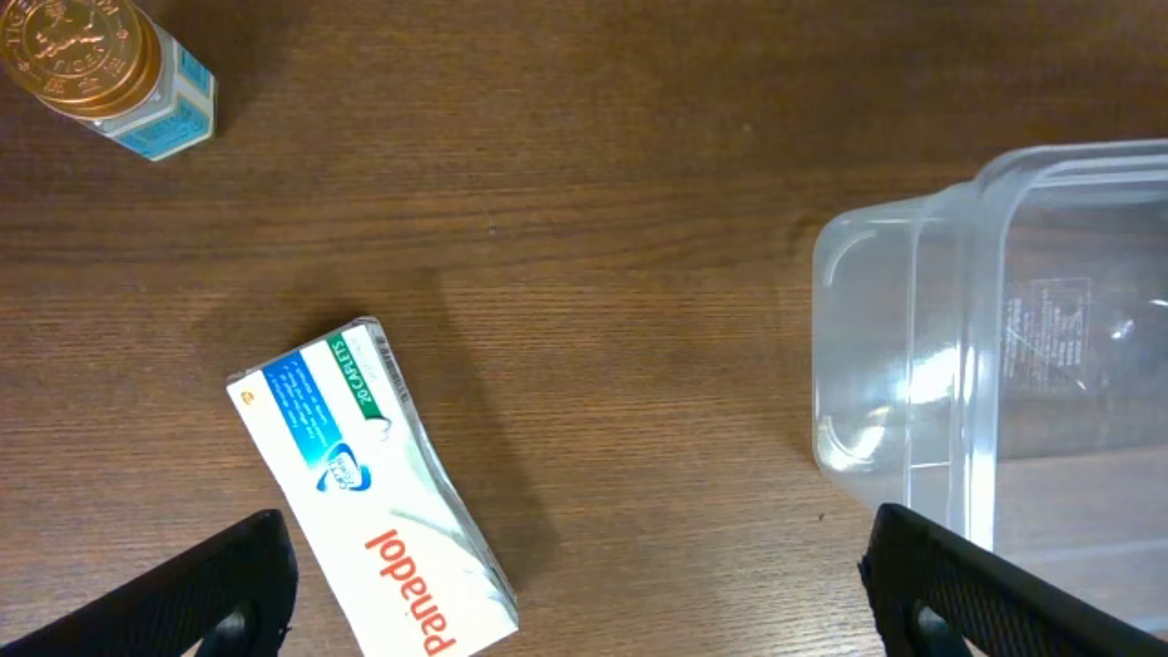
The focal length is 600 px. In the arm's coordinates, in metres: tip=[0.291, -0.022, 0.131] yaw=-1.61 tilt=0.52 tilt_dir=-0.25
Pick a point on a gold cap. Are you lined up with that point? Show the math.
Gold cap: at (79, 46)
Spot straight below the gripper: (540, 433)
Gap right in the picture ≈ -0.138 m
Gap up in the picture ≈ 0.118 m
Picture right, in the arm's axes = (cos(yaw), sin(yaw)) = (cos(-1.61), sin(-1.61)) = (-0.039, -0.999)
Picture up, in the arm's axes = (-sin(yaw), cos(yaw)) = (0.999, -0.039)
Move = gap right * picture right + gap up * picture up = -0.138 * (-0.039, -0.999) + 0.118 * (0.999, -0.039) = (0.123, 0.133) m
Target = tip + move = (0.291, -0.022) + (0.123, 0.133) = (0.414, 0.111) m
Length of the move = sqrt(0.123^2 + 0.133^2) = 0.181 m
Lined up (within 0.02 m)? 0.181 >= 0.02, so no
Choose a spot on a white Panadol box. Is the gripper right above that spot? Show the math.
White Panadol box: at (322, 400)
Spot straight below the gripper: (540, 433)
Gap right in the picture ≈ -0.073 m
Gap up in the picture ≈ 0.015 m
Picture right, in the arm's axes = (cos(yaw), sin(yaw)) = (cos(-1.61), sin(-1.61)) = (-0.039, -0.999)
Picture up, in the arm's axes = (-sin(yaw), cos(yaw)) = (0.999, -0.039)
Move = gap right * picture right + gap up * picture up = -0.073 * (-0.039, -0.999) + 0.015 * (0.999, -0.039) = (0.018, 0.072) m
Target = tip + move = (0.291, -0.022) + (0.018, 0.072) = (0.309, 0.050) m
Length of the move = sqrt(0.018^2 + 0.072^2) = 0.074 m
Lined up (within 0.02 m)? 0.074 >= 0.02, so no
